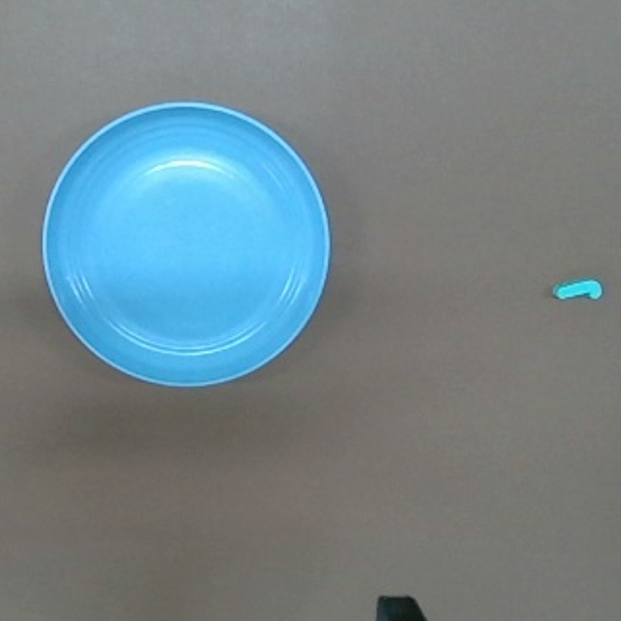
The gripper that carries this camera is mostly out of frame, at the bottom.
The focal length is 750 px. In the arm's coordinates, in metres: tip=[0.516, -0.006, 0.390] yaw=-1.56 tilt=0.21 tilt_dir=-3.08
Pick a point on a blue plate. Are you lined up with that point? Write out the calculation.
Blue plate: at (187, 243)
Where the gripper would land: (182, 256)
Error right in the image ~ 0.004 m
Error up in the image ~ 0.010 m
Image right, in the arm's axes = (cos(yaw), sin(yaw)) = (cos(-1.56), sin(-1.56)) = (0.011, -1.000)
Image up, in the arm's axes = (-sin(yaw), cos(yaw)) = (1.000, 0.011)
Move = error right * image right + error up * image up = 0.004 * (0.011, -1.000) + 0.010 * (1.000, 0.011) = (0.010, -0.004) m
Target = tip + move = (0.516, -0.006) + (0.010, -0.004) = (0.526, -0.010) m
Length of the move = sqrt(0.010**2 + (-0.004)**2) = 0.011 m
Lined up (within 0.02 m)? 0.011 < 0.02, so yes
